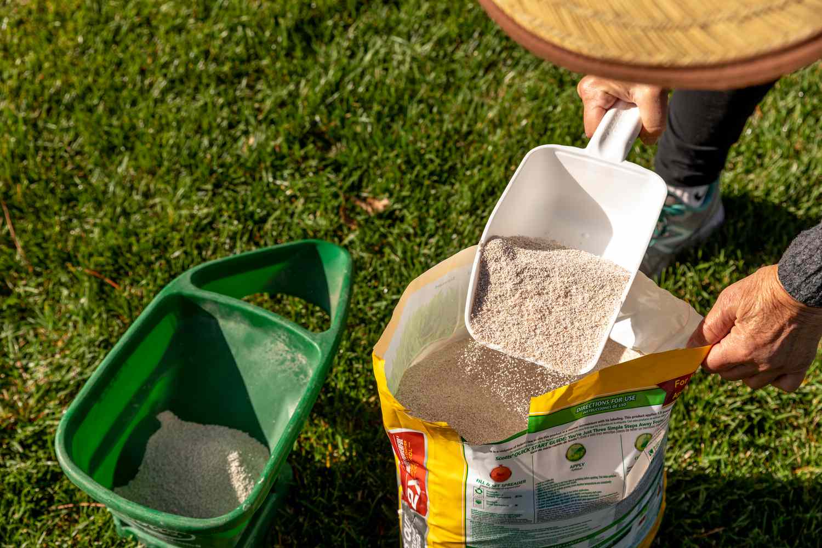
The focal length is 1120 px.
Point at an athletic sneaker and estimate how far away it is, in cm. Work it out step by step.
Pixel: (683, 223)
Edge pixels: (643, 271), (718, 181)
Size in the image = sqrt((718 - 643)^2 + (271 - 181)^2) = 117 px
Actual size ≈ 15.8 cm
Distance from the camera = focal length * actual size / size in the image = 1120 * 15.8 / 117 = 151.2 cm
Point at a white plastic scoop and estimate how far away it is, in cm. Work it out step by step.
Pixel: (581, 205)
Edge pixels: (465, 323), (640, 121)
Size in the image = sqrt((640 - 465)^2 + (323 - 121)^2) = 267 px
Actual size ≈ 28.0 cm
Distance from the camera = focal length * actual size / size in the image = 1120 * 28.0 / 267 = 117.5 cm
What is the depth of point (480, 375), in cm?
118.2
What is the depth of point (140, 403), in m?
1.277
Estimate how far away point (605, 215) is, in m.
1.185
